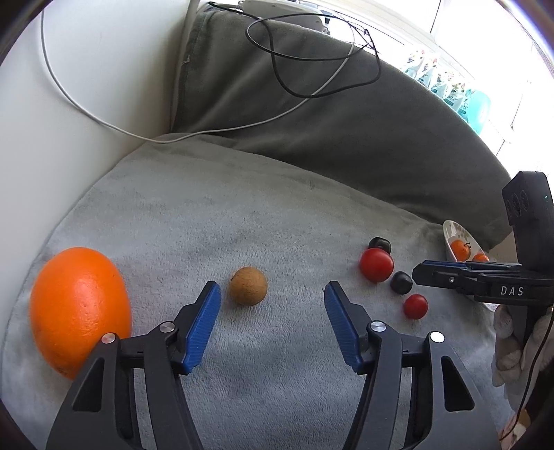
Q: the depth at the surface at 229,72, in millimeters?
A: 223 millimeters
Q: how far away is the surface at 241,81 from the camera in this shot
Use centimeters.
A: 23.3 centimeters
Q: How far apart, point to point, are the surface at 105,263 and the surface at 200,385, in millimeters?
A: 85 millimeters
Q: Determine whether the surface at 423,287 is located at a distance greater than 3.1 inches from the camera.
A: yes
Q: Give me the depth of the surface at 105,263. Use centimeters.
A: 8.8 centimeters
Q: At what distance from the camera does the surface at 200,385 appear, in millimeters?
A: 91 millimeters
